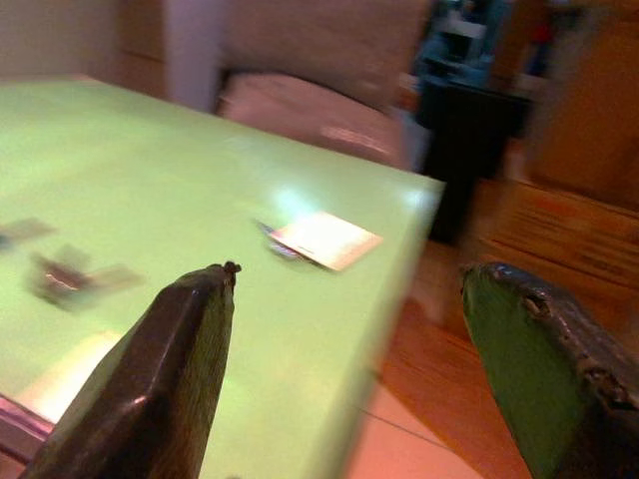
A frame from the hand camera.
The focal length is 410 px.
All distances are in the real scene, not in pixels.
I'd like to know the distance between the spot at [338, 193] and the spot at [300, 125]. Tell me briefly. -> Around 42.7 centimetres, point to point.
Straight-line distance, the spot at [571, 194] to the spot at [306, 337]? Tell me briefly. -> ~80.7 centimetres
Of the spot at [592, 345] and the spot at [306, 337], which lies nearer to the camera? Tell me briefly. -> Closer: the spot at [592, 345]
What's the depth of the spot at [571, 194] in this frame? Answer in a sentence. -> It's roughly 83.3 centimetres from the lens.
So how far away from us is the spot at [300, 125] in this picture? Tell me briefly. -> Approximately 83.6 centimetres.
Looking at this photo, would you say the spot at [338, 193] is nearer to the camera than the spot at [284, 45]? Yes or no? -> Yes.
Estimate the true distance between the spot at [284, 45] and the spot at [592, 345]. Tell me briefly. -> Looks like 90.6 centimetres.
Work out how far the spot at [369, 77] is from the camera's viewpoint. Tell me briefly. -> Looks like 86.6 centimetres.
